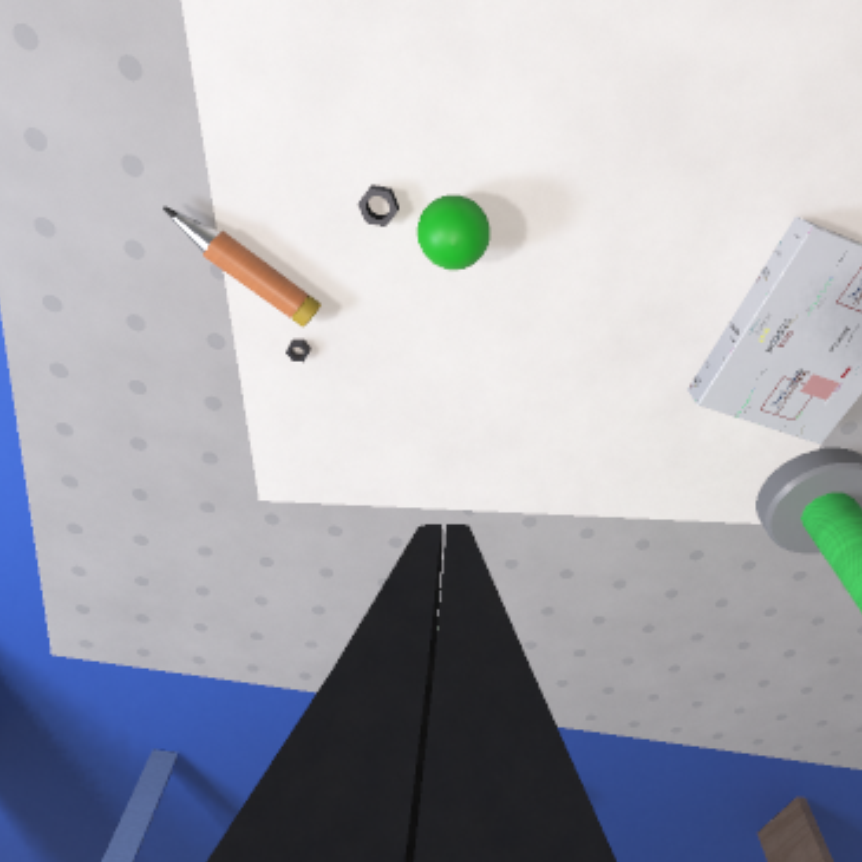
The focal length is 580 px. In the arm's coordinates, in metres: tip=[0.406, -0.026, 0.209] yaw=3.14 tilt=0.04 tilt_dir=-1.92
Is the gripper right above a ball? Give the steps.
Ball: pixel (454, 232)
Going straight down, the gripper lands at: (462, 236)
Error right in the image ≈ -0.004 m
Error up in the image ≈ 0.003 m
Image right, in the arm's axes = (cos(yaw), sin(yaw)) = (cos(3.14), sin(3.14)) = (-1.000, 0.002)
Image up, in the arm's axes = (-sin(yaw), cos(yaw)) = (-0.002, -1.000)
Move = error right × image right + error up × image up = -0.004 × (-1.000, 0.002) + 0.003 × (-0.002, -1.000) = (0.004, -0.003) m
New position = tip + move = (0.406, -0.026) + (0.004, -0.003) = (0.410, -0.029) m
Length of the move = √(0.004² + (-0.003)²) = 0.005 m
Lined up (within 0.02 m)? 0.005 < 0.02, so yes
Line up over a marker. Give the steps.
Marker: pixel (249, 270)
Going straight down, the gripper lands at: (462, 236)
Error right in the image ≈ -0.122 m
Error up in the image ≈ -0.021 m
Image right, in the arm's axes = (cos(yaw), sin(yaw)) = (cos(3.14), sin(3.14)) = (-1.000, 0.002)
Image up, in the arm's axes = (-sin(yaw), cos(yaw)) = (-0.002, -1.000)
Move = error right × image right + error up × image up = -0.122 × (-1.000, 0.002) + (-0.021) × (-0.002, -1.000) = (0.122, 0.021) m
New position = tip + move = (0.406, -0.026) + (0.122, 0.021) = (0.528, -0.005) m
Length of the move = √(0.122² + 0.021²) = 0.124 m
Lined up to begin with (within 0.02 m)? 0.124 ≥ 0.02, so no
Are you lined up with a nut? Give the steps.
Nut: pixel (367, 209)
Going straight down, the gripper lands at: (462, 236)
Error right in the image ≈ -0.053 m
Error up in the image ≈ 0.008 m
Image right, in the arm's axes = (cos(yaw), sin(yaw)) = (cos(3.14), sin(3.14)) = (-1.000, 0.002)
Image up, in the arm's axes = (-sin(yaw), cos(yaw)) = (-0.002, -1.000)
Move = error right × image right + error up × image up = -0.053 × (-1.000, 0.002) + 0.008 × (-0.002, -1.000) = (0.053, -0.008) m
New position = tip + move = (0.406, -0.026) + (0.053, -0.008) = (0.459, -0.034) m
Length of the move = √(0.053² + (-0.008)²) = 0.054 m
Lined up (within 0.02 m)? 0.054 ≥ 0.02, so no
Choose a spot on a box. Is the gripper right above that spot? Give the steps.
Box: pixel (813, 331)
Going straight down, the gripper lands at: (462, 236)
Error right in the image ≈ 0.208 m
Error up in the image ≈ -0.070 m
Image right, in the arm's axes = (cos(yaw), sin(yaw)) = (cos(3.14), sin(3.14)) = (-1.000, 0.002)
Image up, in the arm's axes = (-sin(yaw), cos(yaw)) = (-0.002, -1.000)
Move = error right × image right + error up × image up = 0.208 × (-1.000, 0.002) + (-0.070) × (-0.002, -1.000) = (-0.208, 0.070) m
New position = tip + move = (0.406, -0.026) + (-0.208, 0.070) = (0.198, 0.044) m
Length of the move = √((-0.208)² + 0.070²) = 0.219 m
Lined up (within 0.02 m)? 0.219 ≥ 0.02, so no
